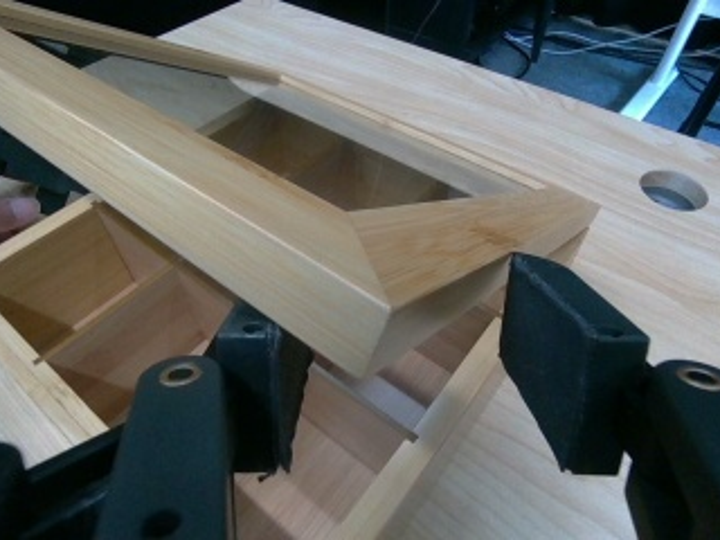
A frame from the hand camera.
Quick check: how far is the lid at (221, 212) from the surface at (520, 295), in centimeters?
About 5.6 cm.
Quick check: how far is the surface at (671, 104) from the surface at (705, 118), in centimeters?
About 52.7 cm.
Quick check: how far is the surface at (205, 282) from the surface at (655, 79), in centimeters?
About 176.5 cm.
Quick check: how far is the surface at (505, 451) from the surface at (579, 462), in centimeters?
About 18.8 cm.
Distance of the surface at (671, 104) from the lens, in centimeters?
154.3 cm, roughly.
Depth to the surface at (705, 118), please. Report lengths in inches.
Around 43.2 in.
